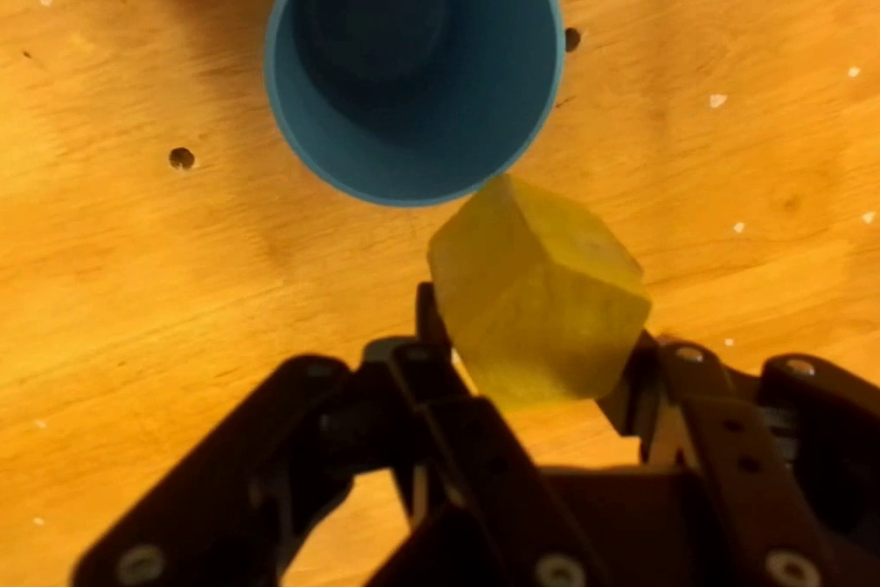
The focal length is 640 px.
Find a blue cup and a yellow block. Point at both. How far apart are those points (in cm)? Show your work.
Blue cup: pixel (415, 41), depth ≈ 24.4 cm
Yellow block: pixel (543, 301), depth ≈ 12.5 cm
Gap in the image plane ≈ 9.6 cm
Depth gap = 24.4 − 12.5 = 11.9 cm
Distance = √(gap in the image plane² + depth gap²) = √(9.6² + 11.9²) = 15.3 cm
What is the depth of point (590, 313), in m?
0.127
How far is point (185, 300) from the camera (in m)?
0.288
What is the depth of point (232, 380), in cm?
31.5
